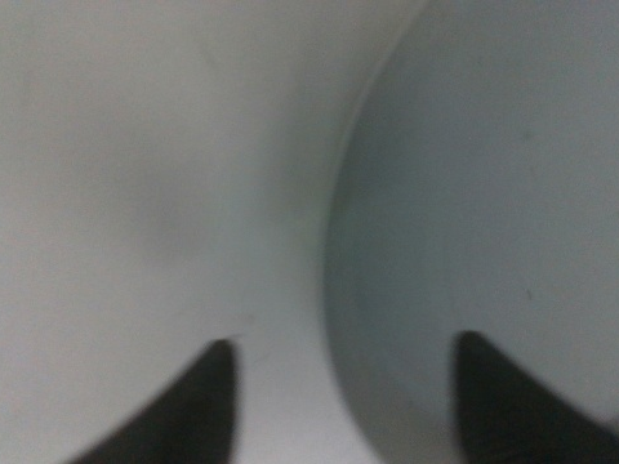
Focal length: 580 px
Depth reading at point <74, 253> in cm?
13.5 centimetres.
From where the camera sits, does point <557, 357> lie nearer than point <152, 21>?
Nope.
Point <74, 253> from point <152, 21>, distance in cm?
5.4 centimetres.
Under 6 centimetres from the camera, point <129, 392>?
Nope.
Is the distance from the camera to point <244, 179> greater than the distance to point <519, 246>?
Nope.
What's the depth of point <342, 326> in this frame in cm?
15.4 centimetres.
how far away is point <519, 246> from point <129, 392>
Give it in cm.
11.0 centimetres.
